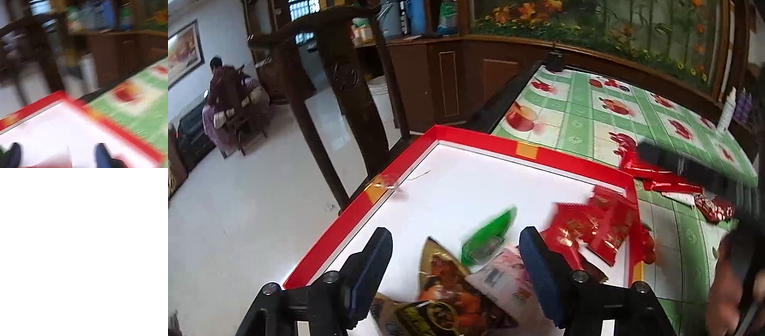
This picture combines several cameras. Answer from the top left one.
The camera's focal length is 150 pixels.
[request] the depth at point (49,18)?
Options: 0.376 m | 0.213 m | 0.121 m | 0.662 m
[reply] 0.662 m
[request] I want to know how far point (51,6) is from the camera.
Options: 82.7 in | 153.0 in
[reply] 82.7 in
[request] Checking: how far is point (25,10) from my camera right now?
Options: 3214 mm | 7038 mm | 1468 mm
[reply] 3214 mm
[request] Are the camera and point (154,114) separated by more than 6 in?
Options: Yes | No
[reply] Yes
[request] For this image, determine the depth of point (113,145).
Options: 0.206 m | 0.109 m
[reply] 0.206 m
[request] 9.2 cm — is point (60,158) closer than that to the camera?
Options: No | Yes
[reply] No
